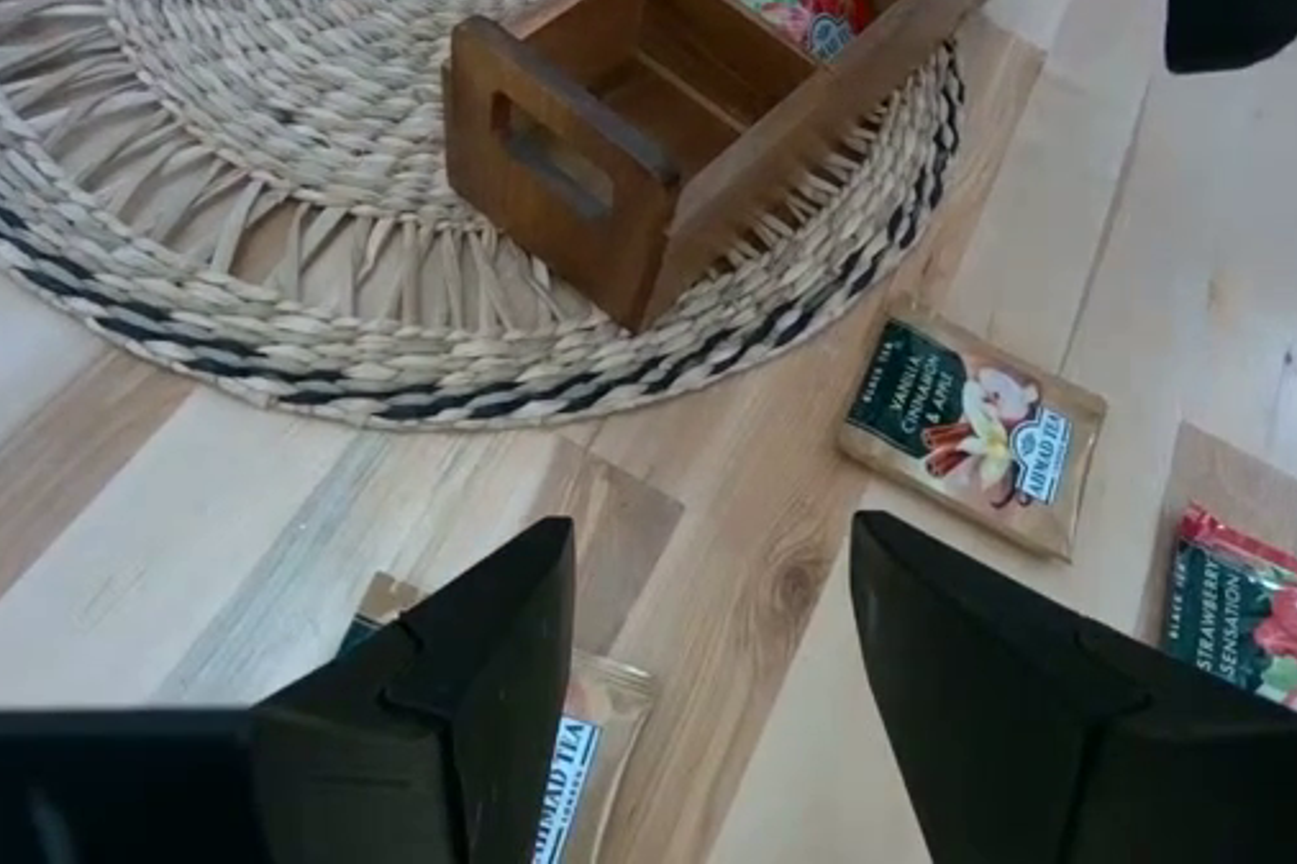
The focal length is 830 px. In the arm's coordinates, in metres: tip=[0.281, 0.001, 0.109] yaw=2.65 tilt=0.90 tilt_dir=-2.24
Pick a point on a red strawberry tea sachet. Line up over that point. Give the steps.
Red strawberry tea sachet: pixel (1272, 624)
Spot straight below the gripper: (590, 710)
Gap right in the picture ≈ 0.200 m
Gap up in the picture ≈ 0.030 m
Picture right, in the arm's axes = (cos(yaw), sin(yaw)) = (cos(2.65), sin(2.65)) = (-0.882, 0.472)
Picture up, in the arm's axes = (-sin(yaw), cos(yaw)) = (-0.472, -0.882)
Move = gap right * picture right + gap up * picture up = 0.200 * (-0.882, 0.472) + 0.030 * (-0.472, -0.882) = (-0.191, 0.068) m
Target = tip + move = (0.281, 0.001) + (-0.191, 0.068) = (0.090, 0.069) m
Length of the move = sqrt((-0.191)^2 + 0.068^2) = 0.203 m
Lined up before moving (within 0.02 m)? 0.203 >= 0.02, so no
